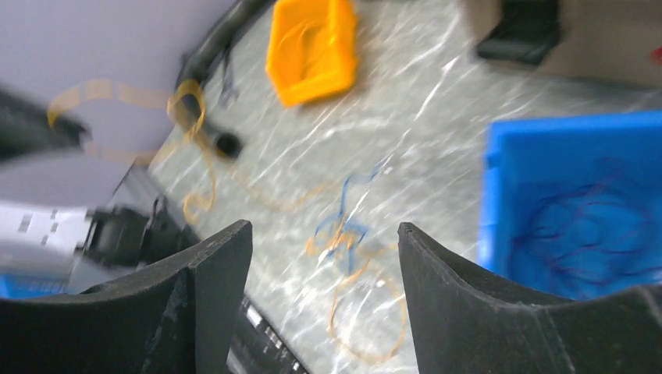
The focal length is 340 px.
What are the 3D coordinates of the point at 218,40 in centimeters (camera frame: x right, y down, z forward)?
(-24.8, -30.5, 70.8)

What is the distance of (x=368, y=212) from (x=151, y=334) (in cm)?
37.5

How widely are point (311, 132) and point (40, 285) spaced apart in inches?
26.27

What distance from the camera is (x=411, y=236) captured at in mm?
122

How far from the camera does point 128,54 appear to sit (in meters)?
0.665

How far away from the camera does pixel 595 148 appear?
0.263m

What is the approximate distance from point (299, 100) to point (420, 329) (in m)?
0.464

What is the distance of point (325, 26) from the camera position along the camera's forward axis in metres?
0.590

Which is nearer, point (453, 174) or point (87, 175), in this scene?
point (453, 174)

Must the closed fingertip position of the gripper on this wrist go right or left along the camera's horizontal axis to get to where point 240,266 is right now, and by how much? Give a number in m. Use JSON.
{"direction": "left", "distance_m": 0.031}

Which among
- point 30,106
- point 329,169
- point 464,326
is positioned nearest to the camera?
point 464,326

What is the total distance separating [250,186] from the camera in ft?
1.832

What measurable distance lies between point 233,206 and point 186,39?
0.412m

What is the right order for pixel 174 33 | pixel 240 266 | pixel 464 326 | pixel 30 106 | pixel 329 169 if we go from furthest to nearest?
pixel 174 33
pixel 329 169
pixel 30 106
pixel 240 266
pixel 464 326

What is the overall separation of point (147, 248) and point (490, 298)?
569 mm

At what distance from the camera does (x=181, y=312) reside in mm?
82

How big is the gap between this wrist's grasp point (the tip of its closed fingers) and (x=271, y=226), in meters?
0.374

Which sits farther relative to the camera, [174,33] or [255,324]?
[174,33]

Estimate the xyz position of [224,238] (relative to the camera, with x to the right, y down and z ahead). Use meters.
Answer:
(-0.038, 0.018, 0.114)

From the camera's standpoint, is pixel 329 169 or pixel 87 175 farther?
pixel 87 175

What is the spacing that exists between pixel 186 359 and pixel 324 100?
492 millimetres

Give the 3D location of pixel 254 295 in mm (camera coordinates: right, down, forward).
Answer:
(-117, 157, 479)

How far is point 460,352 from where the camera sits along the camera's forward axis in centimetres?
7.2

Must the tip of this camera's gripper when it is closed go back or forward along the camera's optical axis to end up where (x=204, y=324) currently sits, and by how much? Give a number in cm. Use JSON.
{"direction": "back", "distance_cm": 5.5}

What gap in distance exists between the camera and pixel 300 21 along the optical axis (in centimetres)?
58.5

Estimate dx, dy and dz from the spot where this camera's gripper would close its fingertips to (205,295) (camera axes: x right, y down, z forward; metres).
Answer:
(-0.032, 0.013, -0.053)

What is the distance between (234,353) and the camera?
46.0 cm
